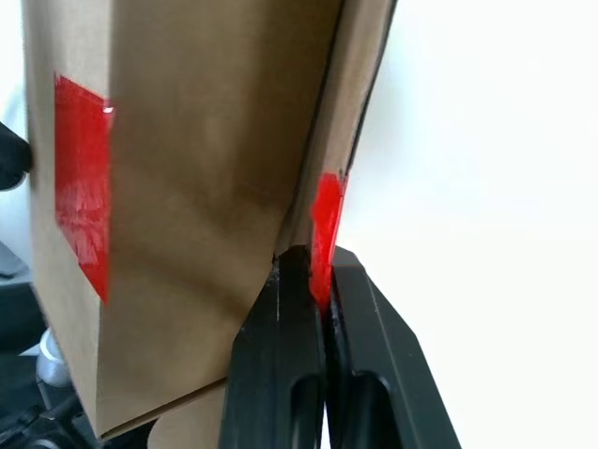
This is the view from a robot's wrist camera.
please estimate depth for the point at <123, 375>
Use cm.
Around 10.0 cm.
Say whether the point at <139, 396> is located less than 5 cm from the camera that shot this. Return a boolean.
False
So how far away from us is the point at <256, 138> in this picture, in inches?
It's about 3.6 in away.
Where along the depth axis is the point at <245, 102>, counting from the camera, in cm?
I'd estimate 8.4 cm.
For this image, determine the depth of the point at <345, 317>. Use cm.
I'd estimate 6.4 cm.
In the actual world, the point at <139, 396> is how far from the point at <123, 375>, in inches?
Estimated: 0.5 in.
